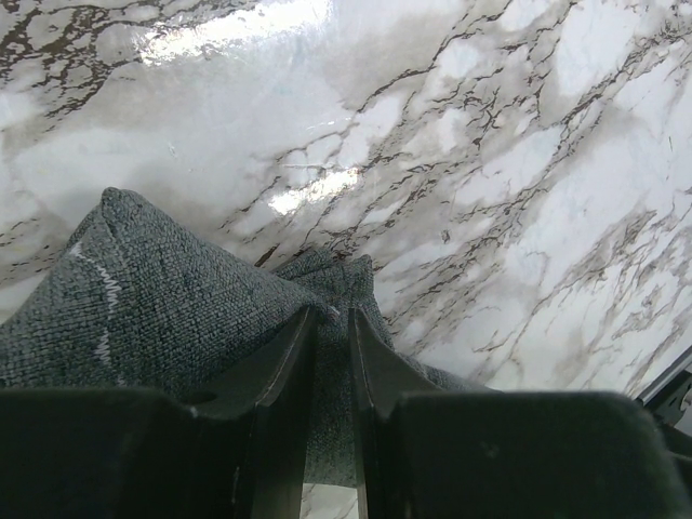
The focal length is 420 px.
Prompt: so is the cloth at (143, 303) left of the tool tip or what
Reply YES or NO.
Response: YES

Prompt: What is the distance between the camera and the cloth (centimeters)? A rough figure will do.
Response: 11 centimetres

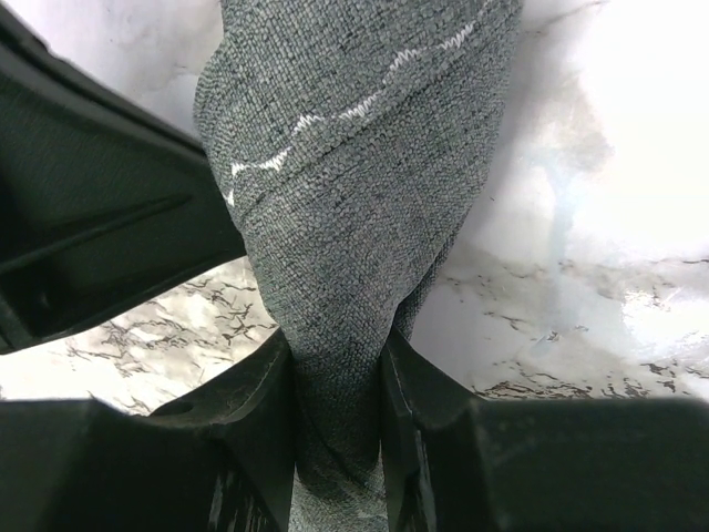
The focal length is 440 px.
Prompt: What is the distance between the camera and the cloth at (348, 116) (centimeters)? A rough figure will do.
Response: 8 centimetres

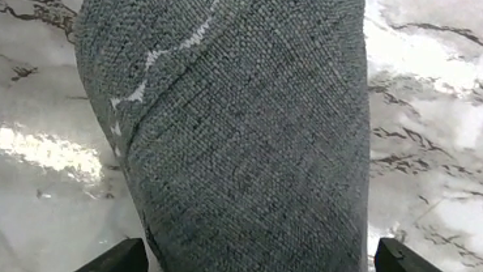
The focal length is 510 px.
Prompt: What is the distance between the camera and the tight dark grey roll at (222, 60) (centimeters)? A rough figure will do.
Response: 11 centimetres

